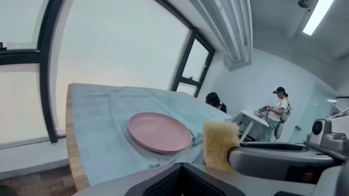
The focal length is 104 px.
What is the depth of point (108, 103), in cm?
46.6
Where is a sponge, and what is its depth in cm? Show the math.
Position in the image: (221, 145)
Edges: (203, 146), (239, 146)
Size in the image = 239 - 203 = 36 px
Physical size ≈ 4.1 cm
Distance from the camera = focal length · physical size / size in the image = 104 · 4.1 / 36 = 11.8 cm
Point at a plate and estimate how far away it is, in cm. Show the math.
Position in the image: (161, 133)
Edges: (128, 125), (191, 141)
Size in the image = √((191 - 128)² + (141 - 125)²) = 65 px
Physical size ≈ 24.1 cm
Distance from the camera = focal length · physical size / size in the image = 104 · 24.1 / 65 = 38.6 cm
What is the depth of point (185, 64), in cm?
164.4
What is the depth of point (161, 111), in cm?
60.7
